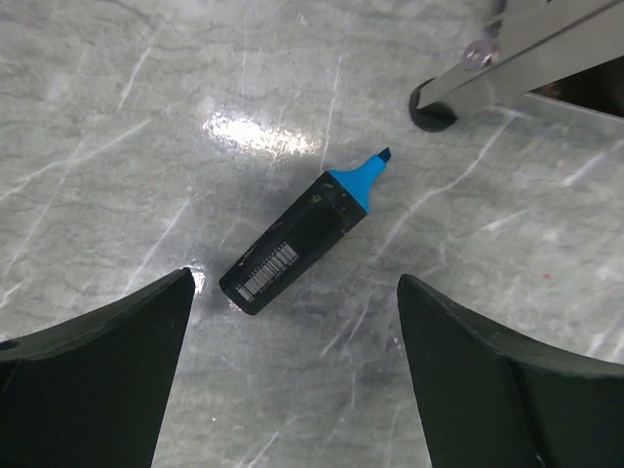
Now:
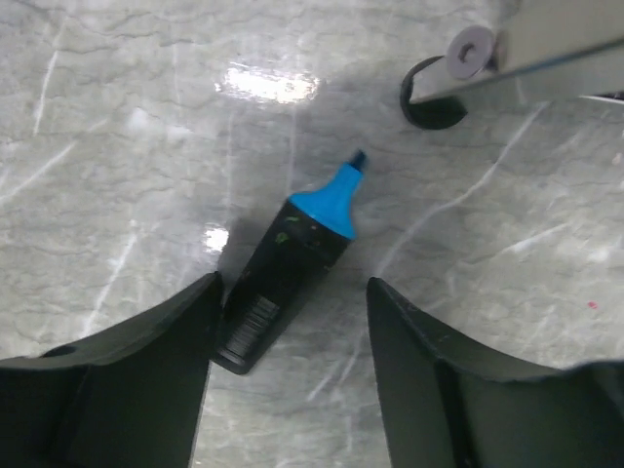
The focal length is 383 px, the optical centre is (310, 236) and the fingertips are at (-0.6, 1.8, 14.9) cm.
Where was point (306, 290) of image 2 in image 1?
[324, 245]
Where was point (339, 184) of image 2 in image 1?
[367, 169]
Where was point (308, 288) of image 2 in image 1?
[326, 243]
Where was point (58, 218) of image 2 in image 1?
[124, 181]
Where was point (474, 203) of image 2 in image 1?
[460, 189]
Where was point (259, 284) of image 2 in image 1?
[287, 234]
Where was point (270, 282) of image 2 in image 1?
[297, 234]
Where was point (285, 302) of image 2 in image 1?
[305, 253]
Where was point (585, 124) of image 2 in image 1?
[538, 136]
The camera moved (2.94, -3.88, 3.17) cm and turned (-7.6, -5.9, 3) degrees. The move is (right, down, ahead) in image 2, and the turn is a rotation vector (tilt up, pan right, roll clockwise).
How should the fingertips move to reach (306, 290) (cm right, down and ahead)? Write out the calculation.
In image 1: (324, 245)
Lens distortion: small
With the camera's turn undone = (324, 245) rotated by (7.6, 5.9, -3) degrees = (363, 192)
Shift in y = 192 - 290 = -98 px
Pixels from centre = 192 - 236 = -44 px
Depth = (focal length * move down - pixels from centre * move ahead) / shift = (383 * (-3.88) - (-44) * 3.17) / (-98) = (-1486.04 - (-139.48)) / (-98) = -1346.56 / (-98) = 13.7 cm
Right of the camera = (x - centre x) * depth / focal length = (306 - 310) * 13.7 / 383 = -0.1 cm
Down from the camera = (y - centre y) * depth / focal length = (290 - 236) * 13.7 / 383 = 1.9 cm
From the fingertips = (right, down, depth) - fingertips = (-0.1, 1.9, 13.7) - (-0.6, 1.8, 14.9) = (0.5, 0.1, -1.2) cm
Between the fingers? yes
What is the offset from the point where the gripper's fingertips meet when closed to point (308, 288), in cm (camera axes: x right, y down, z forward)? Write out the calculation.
In image 1: (326, 243)
Lens distortion: small
With the camera's turn undone = (326, 243) rotated by (7.6, 5.9, -3) degrees = (365, 190)
Shift in y = 190 - 288 = -98 px
Pixels from centre = 190 - 236 = -46 px
Depth = (focal length * move down - pixels from centre * move ahead) / shift = (383 * (-3.88) - (-46) * 3.17) / (-98) = (-1486.04 - (-145.82)) / (-98) = -1340.22 / (-98) = 13.7 cm
Right of the camera = (x - centre x) * depth / focal length = (308 - 310) * 13.7 / 383 = -0.1 cm
Down from the camera = (y - centre y) * depth / focal length = (288 - 236) * 13.7 / 383 = 1.9 cm
From the fingertips = (right, down, depth) - fingertips = (-0.1, 1.9, 13.7) - (-0.6, 1.8, 14.9) = (0.5, 0.1, -1.2) cm
Between the fingers? yes
